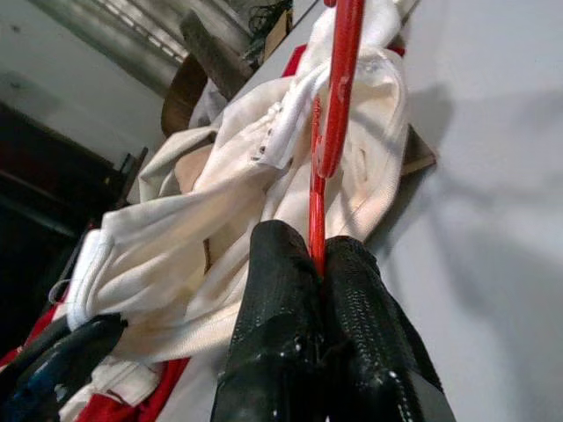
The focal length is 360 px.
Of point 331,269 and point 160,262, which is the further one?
point 160,262

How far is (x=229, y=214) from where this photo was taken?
0.753 feet

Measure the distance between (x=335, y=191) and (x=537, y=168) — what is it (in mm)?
108

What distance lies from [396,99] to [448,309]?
0.12m

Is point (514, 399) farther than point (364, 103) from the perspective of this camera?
No

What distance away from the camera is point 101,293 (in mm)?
181

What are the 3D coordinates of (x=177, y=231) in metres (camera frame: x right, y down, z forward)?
(-0.061, 0.014, 0.203)

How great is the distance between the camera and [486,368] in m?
0.15

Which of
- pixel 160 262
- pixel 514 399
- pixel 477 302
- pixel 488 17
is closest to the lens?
pixel 514 399

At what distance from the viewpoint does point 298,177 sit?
0.23 meters

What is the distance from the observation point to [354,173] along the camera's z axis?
23.0 centimetres

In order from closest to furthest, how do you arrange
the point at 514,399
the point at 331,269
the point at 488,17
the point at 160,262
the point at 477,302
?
the point at 331,269, the point at 514,399, the point at 477,302, the point at 160,262, the point at 488,17

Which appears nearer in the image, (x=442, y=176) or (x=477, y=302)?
(x=477, y=302)

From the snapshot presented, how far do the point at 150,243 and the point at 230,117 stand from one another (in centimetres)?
15.1

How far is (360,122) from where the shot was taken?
0.23m

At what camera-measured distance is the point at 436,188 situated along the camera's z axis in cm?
21.2

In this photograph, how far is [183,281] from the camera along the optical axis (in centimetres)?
21.5

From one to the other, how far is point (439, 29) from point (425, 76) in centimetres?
5.1

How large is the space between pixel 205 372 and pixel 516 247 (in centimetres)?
25.5

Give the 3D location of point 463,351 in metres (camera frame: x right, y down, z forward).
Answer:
(0.079, 0.064, 0.156)

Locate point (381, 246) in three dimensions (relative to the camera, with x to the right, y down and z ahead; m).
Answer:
(0.061, 0.025, 0.222)

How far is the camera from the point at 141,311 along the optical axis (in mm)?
198
